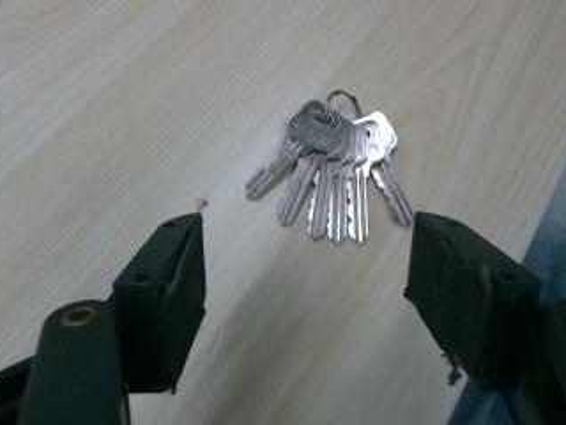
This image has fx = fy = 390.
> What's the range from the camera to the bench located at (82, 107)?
0.168 meters
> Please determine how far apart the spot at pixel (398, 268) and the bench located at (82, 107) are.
0.152 meters
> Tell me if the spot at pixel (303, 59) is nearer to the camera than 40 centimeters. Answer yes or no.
yes
